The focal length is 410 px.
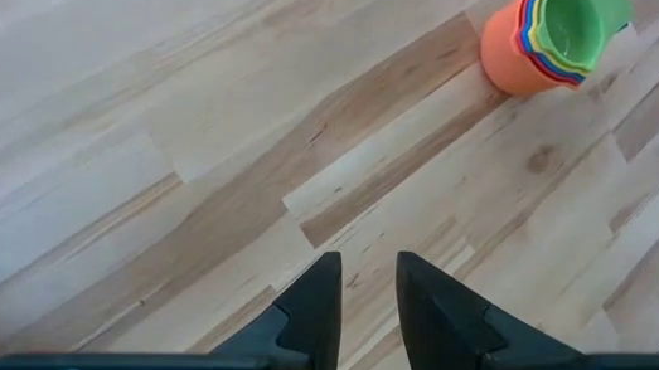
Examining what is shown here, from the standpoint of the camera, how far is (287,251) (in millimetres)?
291

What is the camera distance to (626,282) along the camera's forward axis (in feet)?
1.319

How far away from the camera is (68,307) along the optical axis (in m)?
0.244

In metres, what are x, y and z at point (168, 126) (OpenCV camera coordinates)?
(-0.107, -0.039, 0.273)

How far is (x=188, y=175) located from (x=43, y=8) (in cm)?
13.2

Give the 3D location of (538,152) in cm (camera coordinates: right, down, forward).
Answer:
(19.6, -3.0, 37.8)

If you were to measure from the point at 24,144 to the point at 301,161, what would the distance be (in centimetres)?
17.1

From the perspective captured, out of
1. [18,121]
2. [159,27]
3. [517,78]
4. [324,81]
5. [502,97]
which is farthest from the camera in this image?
[502,97]

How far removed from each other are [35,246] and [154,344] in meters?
0.092

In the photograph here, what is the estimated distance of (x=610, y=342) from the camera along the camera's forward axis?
387mm

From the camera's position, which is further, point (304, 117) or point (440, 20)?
point (440, 20)

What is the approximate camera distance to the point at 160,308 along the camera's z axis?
26.1cm

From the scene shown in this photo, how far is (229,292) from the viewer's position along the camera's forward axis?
27.5 cm

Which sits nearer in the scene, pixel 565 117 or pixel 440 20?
pixel 440 20

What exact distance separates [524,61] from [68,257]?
345mm

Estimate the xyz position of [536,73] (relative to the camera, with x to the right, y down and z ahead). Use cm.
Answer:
(16.2, -8.7, 31.8)

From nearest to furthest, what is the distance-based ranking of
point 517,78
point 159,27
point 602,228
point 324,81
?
point 159,27 < point 324,81 < point 517,78 < point 602,228

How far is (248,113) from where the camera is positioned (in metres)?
0.291

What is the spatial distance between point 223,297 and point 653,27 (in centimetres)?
52.9

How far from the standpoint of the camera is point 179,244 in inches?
10.56

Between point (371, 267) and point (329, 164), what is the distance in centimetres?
8.5

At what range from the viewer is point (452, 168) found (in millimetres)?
344

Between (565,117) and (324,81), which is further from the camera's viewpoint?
(565,117)
